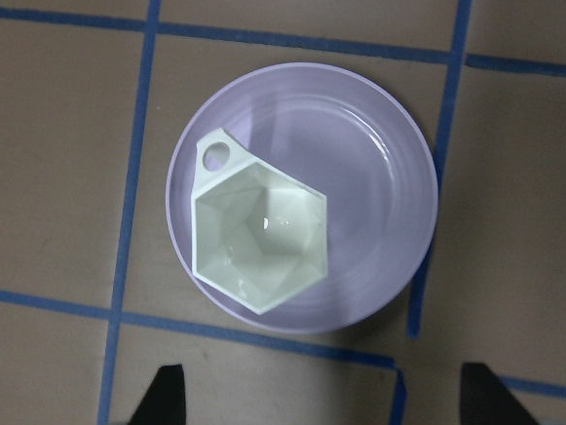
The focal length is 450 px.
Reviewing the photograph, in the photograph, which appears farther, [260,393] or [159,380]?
[260,393]

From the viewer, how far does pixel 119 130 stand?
366mm

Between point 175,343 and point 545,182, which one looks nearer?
point 545,182

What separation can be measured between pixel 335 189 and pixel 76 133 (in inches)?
8.52

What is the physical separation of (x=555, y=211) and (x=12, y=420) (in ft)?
1.559

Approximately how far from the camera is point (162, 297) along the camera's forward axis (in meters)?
0.370

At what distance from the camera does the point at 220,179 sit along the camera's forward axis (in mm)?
277

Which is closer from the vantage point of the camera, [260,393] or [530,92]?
[530,92]

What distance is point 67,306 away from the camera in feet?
1.252

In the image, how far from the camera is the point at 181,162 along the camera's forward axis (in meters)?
0.342

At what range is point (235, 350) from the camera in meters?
0.364

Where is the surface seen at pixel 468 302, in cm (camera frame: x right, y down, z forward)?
(13.9, 6.8, 33.8)

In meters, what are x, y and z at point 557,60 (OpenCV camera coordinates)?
(0.199, -0.110, 0.319)

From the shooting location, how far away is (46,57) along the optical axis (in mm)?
369

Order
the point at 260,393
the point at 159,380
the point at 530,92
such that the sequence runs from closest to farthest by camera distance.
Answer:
the point at 159,380 < the point at 530,92 < the point at 260,393

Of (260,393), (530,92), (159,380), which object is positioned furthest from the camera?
(260,393)

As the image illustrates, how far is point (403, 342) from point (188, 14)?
12.01 inches

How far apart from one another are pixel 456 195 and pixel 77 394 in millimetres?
349

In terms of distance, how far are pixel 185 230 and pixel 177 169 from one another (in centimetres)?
4.7

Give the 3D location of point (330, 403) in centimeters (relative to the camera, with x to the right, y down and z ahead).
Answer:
(3.8, 15.0, 35.7)

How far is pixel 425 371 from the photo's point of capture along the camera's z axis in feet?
1.133

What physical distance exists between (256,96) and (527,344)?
27.4 centimetres

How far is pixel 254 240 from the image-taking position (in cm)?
34.8
